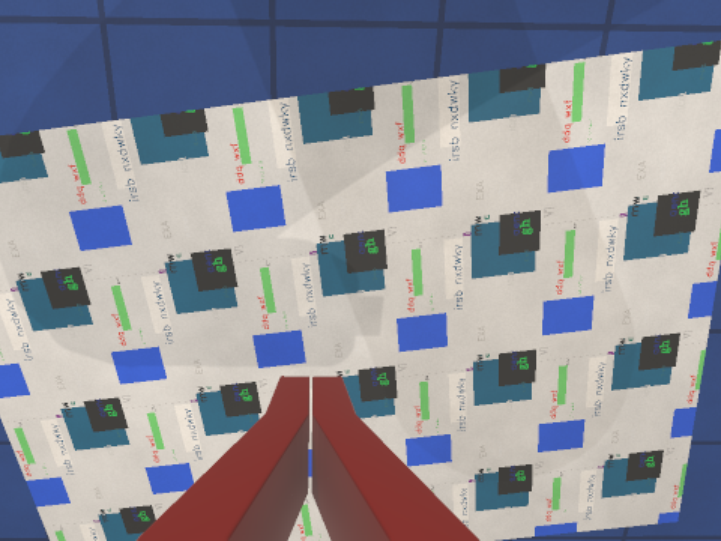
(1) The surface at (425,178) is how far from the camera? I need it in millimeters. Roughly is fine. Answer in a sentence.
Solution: From where the picture was taken, the surface at (425,178) is about 171 millimeters away.
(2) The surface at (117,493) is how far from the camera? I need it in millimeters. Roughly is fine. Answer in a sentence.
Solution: From where the picture was taken, the surface at (117,493) is about 201 millimeters away.
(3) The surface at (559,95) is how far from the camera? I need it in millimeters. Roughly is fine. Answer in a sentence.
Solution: From where the picture was taken, the surface at (559,95) is about 167 millimeters away.
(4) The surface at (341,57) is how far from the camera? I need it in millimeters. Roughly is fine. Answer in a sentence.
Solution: From where the picture was taken, the surface at (341,57) is about 155 millimeters away.
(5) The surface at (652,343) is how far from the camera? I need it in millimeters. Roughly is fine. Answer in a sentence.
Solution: From where the picture was taken, the surface at (652,343) is about 203 millimeters away.
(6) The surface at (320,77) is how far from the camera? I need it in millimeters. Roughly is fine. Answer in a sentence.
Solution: From where the picture was taken, the surface at (320,77) is about 156 millimeters away.
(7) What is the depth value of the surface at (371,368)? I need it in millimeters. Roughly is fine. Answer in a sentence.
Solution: From the lens, the surface at (371,368) is about 194 millimeters away.
